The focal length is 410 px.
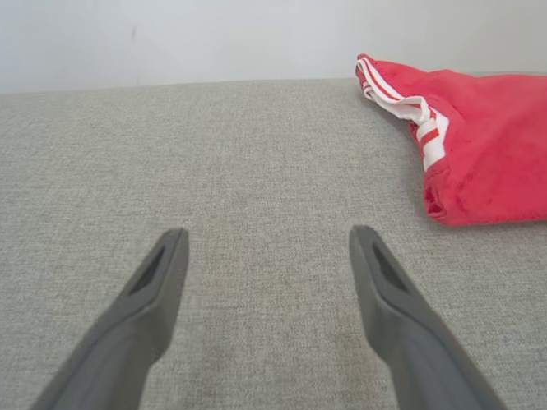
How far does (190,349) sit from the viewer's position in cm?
15.0

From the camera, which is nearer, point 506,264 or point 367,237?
point 367,237

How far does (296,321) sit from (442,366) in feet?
0.31

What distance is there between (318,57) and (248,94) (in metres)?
0.22

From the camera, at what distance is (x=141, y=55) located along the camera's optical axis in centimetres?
51.1

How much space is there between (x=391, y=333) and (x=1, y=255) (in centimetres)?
18.6

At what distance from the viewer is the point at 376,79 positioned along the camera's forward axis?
297 mm

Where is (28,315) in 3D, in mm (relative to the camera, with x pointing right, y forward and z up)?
(-100, 162, -45)

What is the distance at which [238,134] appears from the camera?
27.2 cm

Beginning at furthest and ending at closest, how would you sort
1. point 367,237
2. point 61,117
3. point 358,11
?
point 358,11, point 61,117, point 367,237

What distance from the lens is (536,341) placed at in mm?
149

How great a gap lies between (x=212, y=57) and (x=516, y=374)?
477mm

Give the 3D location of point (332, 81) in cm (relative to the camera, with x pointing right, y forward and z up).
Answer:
(5.2, 35.2, 10.7)

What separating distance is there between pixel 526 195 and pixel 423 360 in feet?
0.50

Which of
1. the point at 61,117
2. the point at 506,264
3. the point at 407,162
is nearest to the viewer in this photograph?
the point at 506,264

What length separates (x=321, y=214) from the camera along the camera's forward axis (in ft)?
0.67

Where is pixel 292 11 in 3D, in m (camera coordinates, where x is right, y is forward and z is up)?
(0.023, 0.481, 0.226)

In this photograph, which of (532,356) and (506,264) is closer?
(532,356)

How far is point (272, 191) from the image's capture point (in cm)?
22.0

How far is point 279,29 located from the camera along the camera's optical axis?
0.49m

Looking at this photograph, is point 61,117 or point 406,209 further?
point 61,117

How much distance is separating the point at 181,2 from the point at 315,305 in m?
0.43

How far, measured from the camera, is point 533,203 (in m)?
0.18
